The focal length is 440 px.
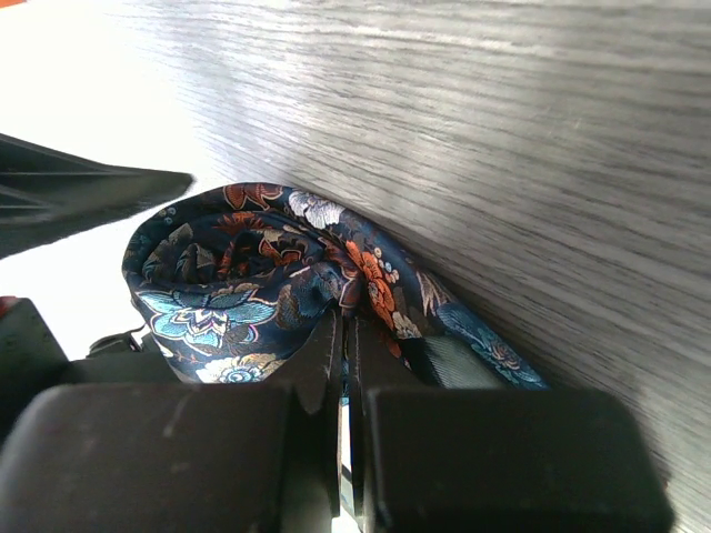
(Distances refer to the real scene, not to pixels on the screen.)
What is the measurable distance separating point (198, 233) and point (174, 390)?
13.1 centimetres

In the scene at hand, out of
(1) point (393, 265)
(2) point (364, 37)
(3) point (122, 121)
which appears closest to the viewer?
(2) point (364, 37)

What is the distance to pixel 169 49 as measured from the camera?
17.1 cm

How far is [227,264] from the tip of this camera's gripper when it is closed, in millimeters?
48

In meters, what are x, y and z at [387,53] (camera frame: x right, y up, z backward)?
(0.006, 0.044, -0.089)

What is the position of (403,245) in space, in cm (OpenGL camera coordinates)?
(1.3, 0.6, -12.2)

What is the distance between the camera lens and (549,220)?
8.2 centimetres

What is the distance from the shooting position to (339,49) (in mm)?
99

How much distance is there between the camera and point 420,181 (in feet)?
0.336

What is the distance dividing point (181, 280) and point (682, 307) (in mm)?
139

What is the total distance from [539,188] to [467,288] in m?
0.038

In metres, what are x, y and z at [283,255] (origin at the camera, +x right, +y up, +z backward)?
(-0.025, 0.003, -0.151)

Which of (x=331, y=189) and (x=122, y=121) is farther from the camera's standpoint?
(x=122, y=121)

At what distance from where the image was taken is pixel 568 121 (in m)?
0.069

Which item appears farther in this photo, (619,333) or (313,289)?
(313,289)

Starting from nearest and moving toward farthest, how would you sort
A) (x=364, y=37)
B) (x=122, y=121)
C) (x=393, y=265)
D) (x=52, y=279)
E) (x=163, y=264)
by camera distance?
(x=364, y=37) < (x=393, y=265) < (x=163, y=264) < (x=122, y=121) < (x=52, y=279)

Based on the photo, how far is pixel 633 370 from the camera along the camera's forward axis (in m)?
0.085

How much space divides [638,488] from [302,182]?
131 mm

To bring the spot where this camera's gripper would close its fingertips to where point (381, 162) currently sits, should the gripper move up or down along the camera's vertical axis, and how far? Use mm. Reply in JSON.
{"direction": "up", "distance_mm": 44}

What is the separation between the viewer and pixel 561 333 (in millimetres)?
95

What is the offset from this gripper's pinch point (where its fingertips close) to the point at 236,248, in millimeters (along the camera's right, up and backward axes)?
(-41, 24, -7)

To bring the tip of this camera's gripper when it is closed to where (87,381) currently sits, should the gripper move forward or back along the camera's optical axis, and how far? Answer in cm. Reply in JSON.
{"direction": "forward", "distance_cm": 3.4}

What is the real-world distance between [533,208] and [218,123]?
13.5 cm

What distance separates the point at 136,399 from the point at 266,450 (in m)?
0.013

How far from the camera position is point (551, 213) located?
8.0 cm

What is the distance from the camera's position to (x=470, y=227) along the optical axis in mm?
98

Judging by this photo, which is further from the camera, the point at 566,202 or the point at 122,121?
the point at 122,121
